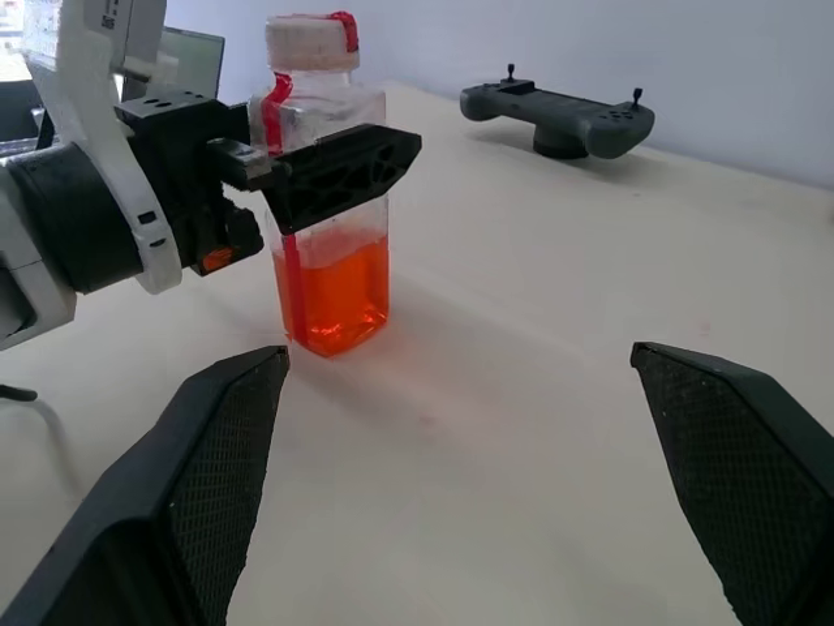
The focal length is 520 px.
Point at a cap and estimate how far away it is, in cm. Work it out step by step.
Position in the image: (302, 42)
Edge pixels: (267, 45), (357, 40)
Size in pixels = √((357 - 267)² + (45 - 40)²) = 90 px
True size ≈ 3.9 cm
Distance from the camera = focal length · true size / size in pixels = 520 · 3.9 / 90 = 22.5 cm
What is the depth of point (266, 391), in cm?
9.0
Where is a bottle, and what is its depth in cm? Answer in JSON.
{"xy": [331, 264], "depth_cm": 26.3}
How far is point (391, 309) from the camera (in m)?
0.32
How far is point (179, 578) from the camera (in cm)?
5.9
